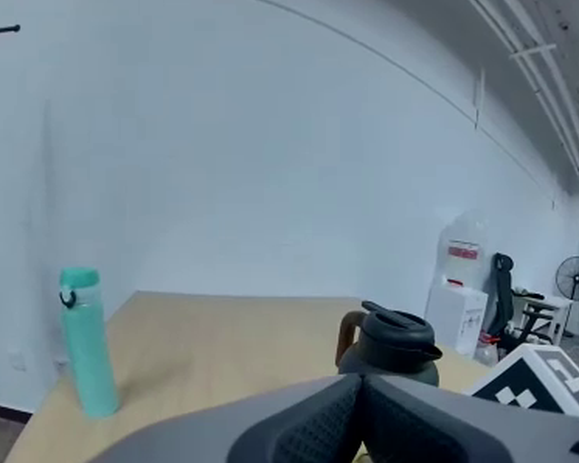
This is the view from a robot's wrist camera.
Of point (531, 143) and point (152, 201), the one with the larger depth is point (531, 143).
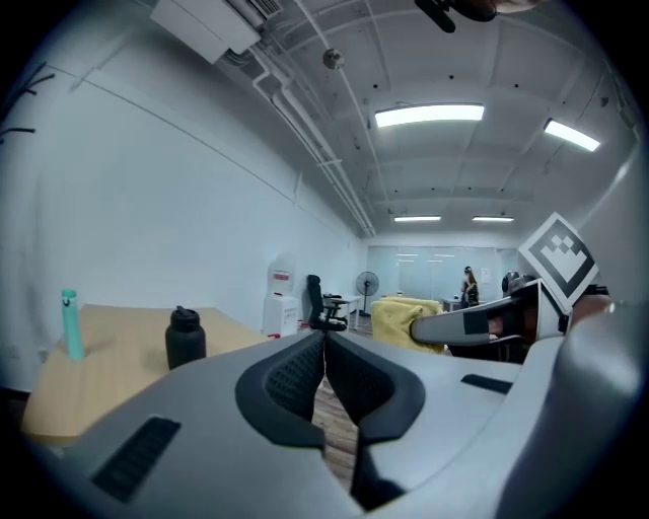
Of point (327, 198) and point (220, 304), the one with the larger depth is point (327, 198).
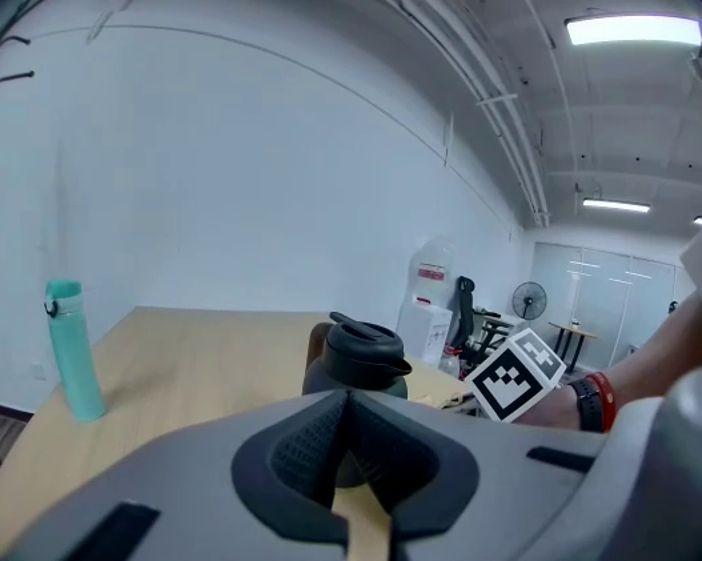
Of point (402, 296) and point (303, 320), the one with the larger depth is point (402, 296).
